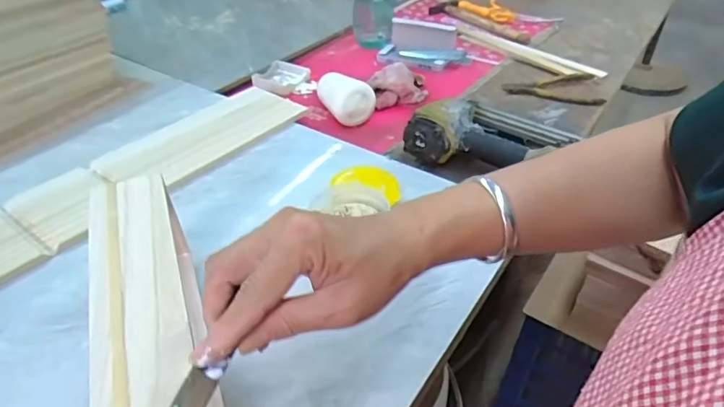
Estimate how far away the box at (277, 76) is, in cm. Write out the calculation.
Endpoints: (251, 82), (310, 71)
Actual span ≈ 10.2 cm
Span in the image = √((310 - 251)² + (82 - 71)²) = 60 px
Focal length ≈ 500 px
Distance from the camera = focal length · actual span / span in the image = 500 · 10.2 / 60 = 85.0 cm
